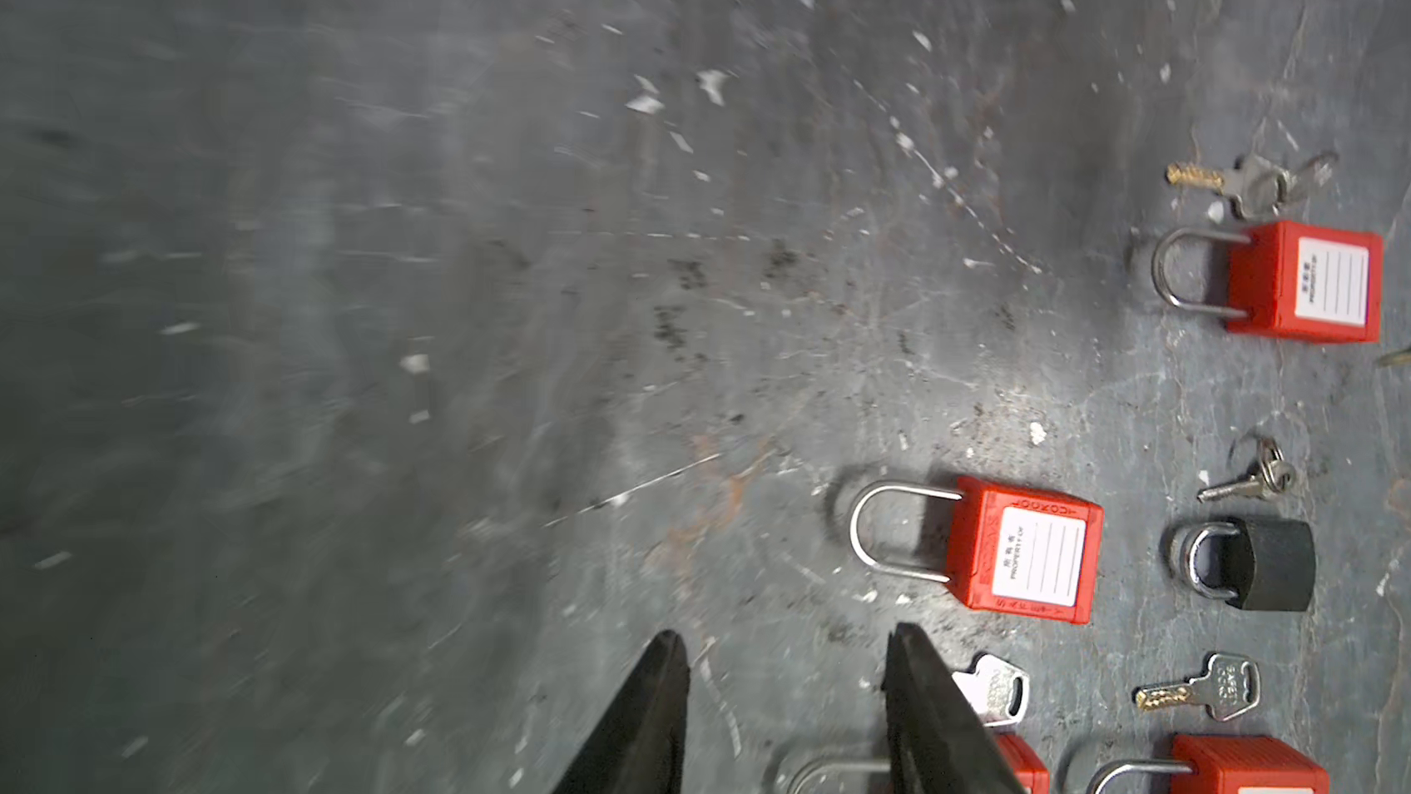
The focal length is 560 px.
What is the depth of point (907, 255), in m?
0.21
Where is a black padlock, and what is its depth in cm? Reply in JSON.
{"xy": [1266, 547], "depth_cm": 20.8}
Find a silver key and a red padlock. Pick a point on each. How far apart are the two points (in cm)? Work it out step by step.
Silver key: at (995, 685), depth ≈ 20.4 cm
Red padlock: at (1305, 273), depth ≈ 20.5 cm
Offset in the image plane ≈ 18.1 cm
Depth offset = 20.5 - 20.4 = 0.1 cm
Total distance = sqrt(offset in the image plane^2 + depth offset^2) = sqrt(18.1^2 + 0.1^2) = 18.1 cm
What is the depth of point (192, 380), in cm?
17.4
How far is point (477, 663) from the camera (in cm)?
18.2
